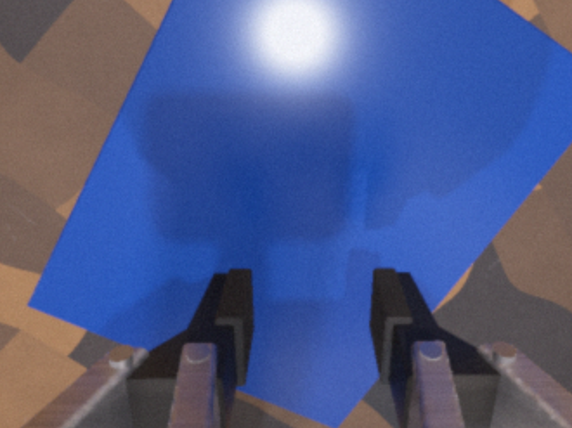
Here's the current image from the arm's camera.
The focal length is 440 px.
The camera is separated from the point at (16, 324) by 29.1cm.
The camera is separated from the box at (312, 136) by 13.5cm.
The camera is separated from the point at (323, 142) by 13.6cm.
